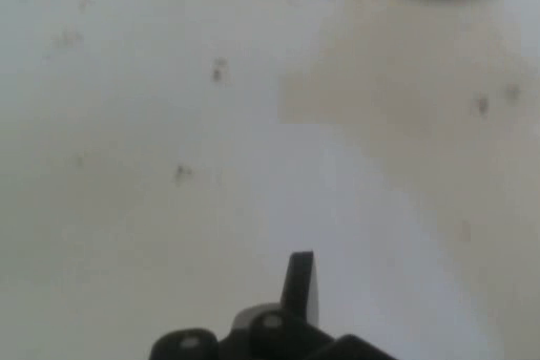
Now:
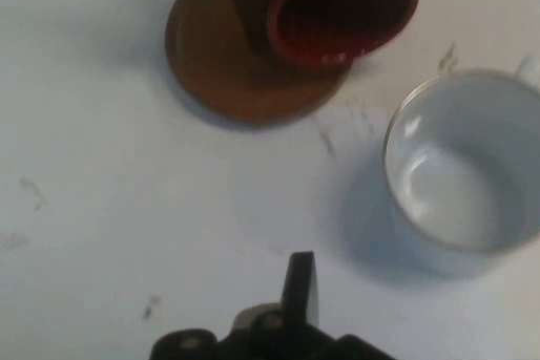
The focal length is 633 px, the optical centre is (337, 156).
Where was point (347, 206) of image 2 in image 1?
out of view
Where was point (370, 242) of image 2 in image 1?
out of view
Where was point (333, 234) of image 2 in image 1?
out of view
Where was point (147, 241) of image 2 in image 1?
[198, 8]
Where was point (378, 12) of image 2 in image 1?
out of view
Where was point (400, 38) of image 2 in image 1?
out of view
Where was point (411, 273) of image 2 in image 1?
out of view
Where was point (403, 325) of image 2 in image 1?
[471, 30]
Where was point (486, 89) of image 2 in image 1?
out of view
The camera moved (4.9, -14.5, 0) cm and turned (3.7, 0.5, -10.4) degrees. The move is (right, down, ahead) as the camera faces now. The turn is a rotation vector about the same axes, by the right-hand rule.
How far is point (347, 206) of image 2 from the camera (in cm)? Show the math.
Same point in image 1: out of view, so can't triangulate
Estimated depth ≈ 43.2 cm
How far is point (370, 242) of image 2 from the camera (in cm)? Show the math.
Same point in image 1: out of view, so can't triangulate
Estimated depth ≈ 42.2 cm
